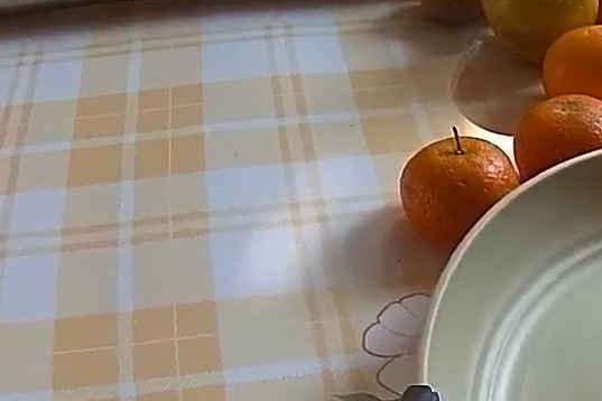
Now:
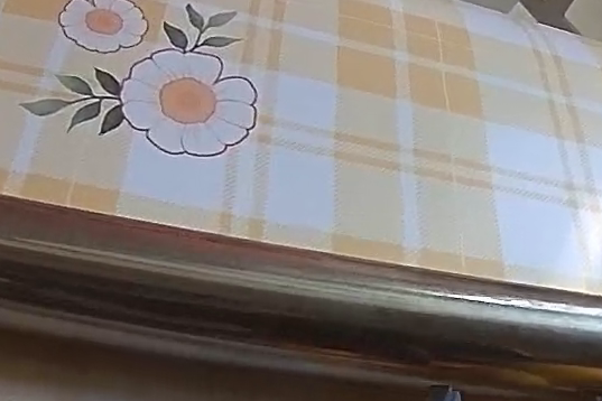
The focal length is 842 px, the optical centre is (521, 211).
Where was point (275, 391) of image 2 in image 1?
[298, 1]
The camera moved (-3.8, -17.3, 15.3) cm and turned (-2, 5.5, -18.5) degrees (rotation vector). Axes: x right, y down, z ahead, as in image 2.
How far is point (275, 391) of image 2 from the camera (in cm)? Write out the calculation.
Match in image 1: (298, 1)
Lens distortion: too large to triangulate
Depth ≈ 17.8 cm
